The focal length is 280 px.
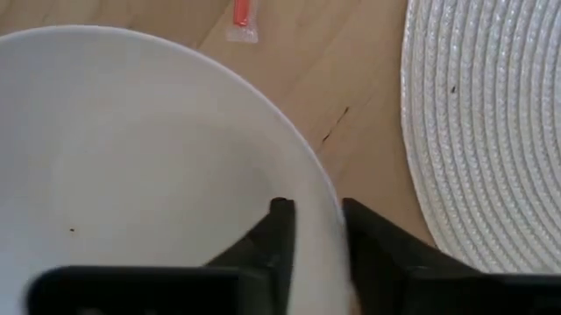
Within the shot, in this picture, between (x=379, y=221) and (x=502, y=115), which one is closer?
(x=379, y=221)

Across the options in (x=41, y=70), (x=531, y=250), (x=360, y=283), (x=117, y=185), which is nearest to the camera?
(x=360, y=283)

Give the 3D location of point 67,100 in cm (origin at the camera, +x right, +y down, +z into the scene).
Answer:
(-8.7, -2.4, 11.3)

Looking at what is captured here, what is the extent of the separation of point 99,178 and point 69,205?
19mm

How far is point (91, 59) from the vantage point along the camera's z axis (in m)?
0.107

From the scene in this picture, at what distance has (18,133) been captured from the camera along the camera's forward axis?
0.113 m

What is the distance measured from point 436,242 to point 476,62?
0.092 m

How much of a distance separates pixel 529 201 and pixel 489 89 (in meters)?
0.065

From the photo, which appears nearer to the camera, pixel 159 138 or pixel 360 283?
pixel 360 283

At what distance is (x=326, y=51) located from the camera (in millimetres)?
134

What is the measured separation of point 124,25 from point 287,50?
7.6 cm

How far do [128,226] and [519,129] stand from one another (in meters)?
0.196

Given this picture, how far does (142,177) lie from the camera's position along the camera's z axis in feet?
0.418

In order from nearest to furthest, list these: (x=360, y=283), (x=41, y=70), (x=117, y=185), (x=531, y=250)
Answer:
(x=360, y=283), (x=41, y=70), (x=117, y=185), (x=531, y=250)

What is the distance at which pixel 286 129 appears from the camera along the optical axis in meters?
0.124

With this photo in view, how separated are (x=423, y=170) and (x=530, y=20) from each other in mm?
82

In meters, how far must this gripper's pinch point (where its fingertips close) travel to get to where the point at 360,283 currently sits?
0.036

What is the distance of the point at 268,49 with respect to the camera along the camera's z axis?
13.4cm

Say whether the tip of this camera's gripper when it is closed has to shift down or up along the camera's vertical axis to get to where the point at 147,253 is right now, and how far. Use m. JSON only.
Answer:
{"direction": "down", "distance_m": 0.026}

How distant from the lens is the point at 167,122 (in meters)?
0.121

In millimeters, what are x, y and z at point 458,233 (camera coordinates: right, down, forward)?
(92, 38, 146)

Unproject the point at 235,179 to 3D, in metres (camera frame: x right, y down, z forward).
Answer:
(-0.022, 0.009, 0.128)

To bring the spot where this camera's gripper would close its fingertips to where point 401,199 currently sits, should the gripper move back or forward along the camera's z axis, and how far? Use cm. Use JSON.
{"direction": "forward", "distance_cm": 3.9}

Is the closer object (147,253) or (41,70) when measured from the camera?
(41,70)

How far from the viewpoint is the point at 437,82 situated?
13.4cm

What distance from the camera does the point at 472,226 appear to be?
0.149 m

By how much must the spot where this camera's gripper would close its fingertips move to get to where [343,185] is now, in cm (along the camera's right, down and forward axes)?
(2.1, -0.6, 3.7)
